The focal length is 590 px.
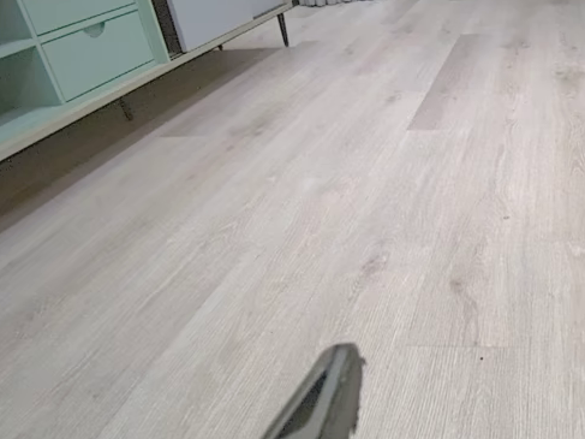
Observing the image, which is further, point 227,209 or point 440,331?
point 227,209

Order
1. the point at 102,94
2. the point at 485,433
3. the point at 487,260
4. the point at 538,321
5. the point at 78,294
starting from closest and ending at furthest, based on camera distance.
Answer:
1. the point at 485,433
2. the point at 538,321
3. the point at 487,260
4. the point at 78,294
5. the point at 102,94

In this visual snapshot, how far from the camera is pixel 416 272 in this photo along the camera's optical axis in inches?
41.35

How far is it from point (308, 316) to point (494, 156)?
71.8 cm

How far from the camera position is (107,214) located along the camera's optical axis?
5.174ft

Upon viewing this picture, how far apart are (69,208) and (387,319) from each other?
99.6cm

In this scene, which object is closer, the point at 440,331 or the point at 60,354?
the point at 440,331

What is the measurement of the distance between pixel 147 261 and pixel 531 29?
7.082ft

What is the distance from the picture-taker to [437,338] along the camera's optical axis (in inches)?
34.37

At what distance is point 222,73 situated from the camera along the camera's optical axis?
9.008ft

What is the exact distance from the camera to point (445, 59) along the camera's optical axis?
7.882 ft

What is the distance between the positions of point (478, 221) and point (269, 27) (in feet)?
8.729

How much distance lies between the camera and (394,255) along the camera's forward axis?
1.122 metres

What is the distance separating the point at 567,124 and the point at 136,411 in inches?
49.58

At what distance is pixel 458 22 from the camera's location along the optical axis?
3061mm

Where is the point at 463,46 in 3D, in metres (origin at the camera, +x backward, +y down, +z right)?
(-2.554, -0.750, 0.722)

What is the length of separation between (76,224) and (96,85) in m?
0.442

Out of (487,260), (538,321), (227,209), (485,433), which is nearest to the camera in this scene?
(485,433)

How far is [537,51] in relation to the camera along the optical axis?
2.295 m

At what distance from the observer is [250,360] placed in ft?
3.097

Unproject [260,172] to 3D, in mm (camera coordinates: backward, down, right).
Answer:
(-1647, -116, -74)

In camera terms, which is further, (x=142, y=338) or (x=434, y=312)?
(x=142, y=338)

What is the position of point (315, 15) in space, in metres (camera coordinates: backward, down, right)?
(-3.804, -1.220, 0.152)
